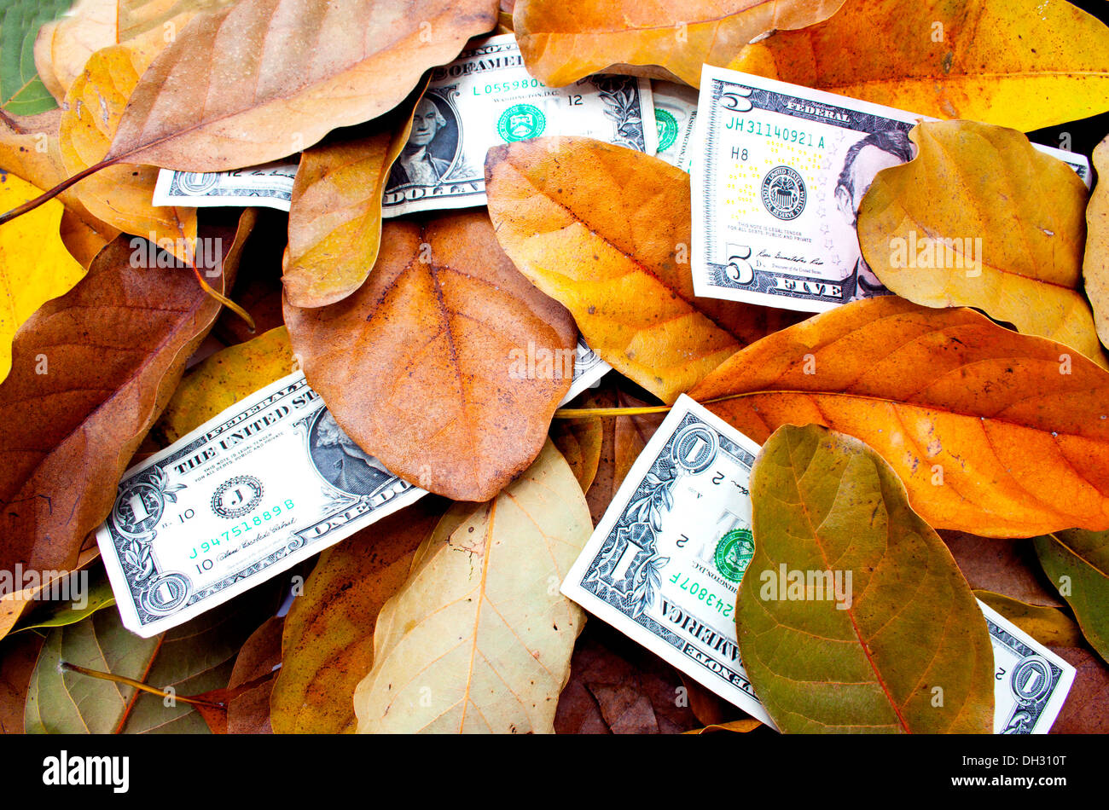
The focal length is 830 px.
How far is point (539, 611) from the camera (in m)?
0.255
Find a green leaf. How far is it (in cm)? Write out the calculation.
Position in the image: (872, 606)
Edge pixels: (775, 433), (920, 731)
Apparent span = sqrt((920 - 775)^2 + (731 - 433)^2) = 331 px
Physical span: about 9.3 cm
Distance = focal length * physical span / apparent span = 830 * 9.3 / 331 = 23.3 cm
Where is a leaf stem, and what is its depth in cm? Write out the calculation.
Position in the image: (133, 684)
Edge pixels: (61, 664), (222, 707)
Apparent span = sqrt((222 - 61)^2 + (707 - 664)^2) = 167 px
Physical span: about 5.7 cm
Distance = focal length * physical span / apparent span = 830 * 5.7 / 167 = 28.3 cm
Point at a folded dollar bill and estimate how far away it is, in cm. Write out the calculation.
Position in the image: (709, 554)
Edge pixels: (602, 518), (1054, 709)
Apparent span = sqrt((1054 - 602)^2 + (709 - 518)^2) = 491 px
Physical span: about 15.5 cm
Distance = focal length * physical span / apparent span = 830 * 15.5 / 491 = 26.2 cm
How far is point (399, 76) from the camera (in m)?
0.248
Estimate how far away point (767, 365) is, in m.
0.251
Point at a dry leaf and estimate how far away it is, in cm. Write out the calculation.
Position in the image: (617, 257)
Edge pixels: (510, 144), (719, 363)
Apparent span = sqrt((719 - 510)^2 + (363 - 144)^2) = 303 px
Physical span: about 9.2 cm
Distance = focal length * physical span / apparent span = 830 * 9.2 / 303 = 25.2 cm
